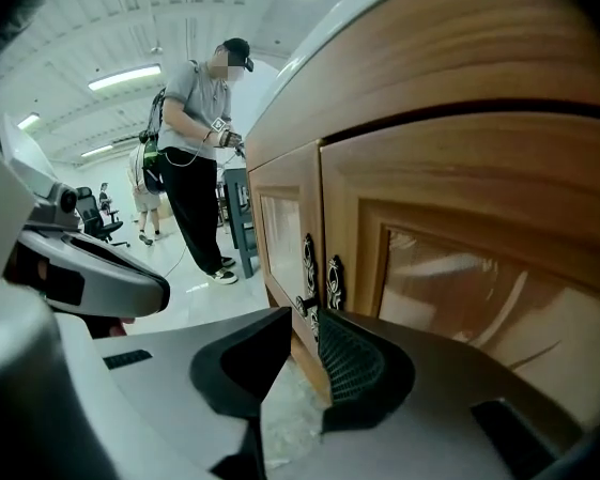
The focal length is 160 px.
Q1. Find out if the surface at (300, 245) is farther than 300 millimeters from the camera
A) Yes
B) No
A1. B

Q2. Which object lies further away from the lens, the surface at (244, 134) or the surface at (358, 138)?
A) the surface at (358, 138)
B) the surface at (244, 134)
A2. B

Q3. Distance of the surface at (290, 192) from camera < 400 millimeters?
A) No
B) Yes
A3. B

Q4. What's the distance from my viewpoint to the surface at (429, 292)?
A) 64 millimeters
B) 36 millimeters
C) 20 millimeters
A4. A

